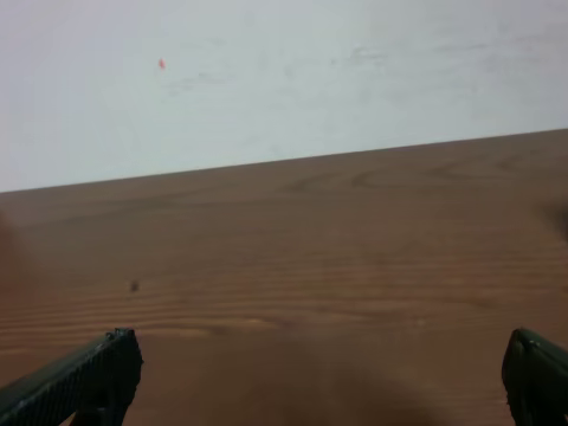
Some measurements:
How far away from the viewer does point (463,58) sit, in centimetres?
About 51.2 centimetres from the camera.
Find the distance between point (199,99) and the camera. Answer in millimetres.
Close to 567 millimetres.
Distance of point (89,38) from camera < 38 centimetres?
no
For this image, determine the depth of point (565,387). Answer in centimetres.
6.8 centimetres or so.
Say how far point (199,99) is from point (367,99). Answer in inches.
My estimate is 9.6 inches.
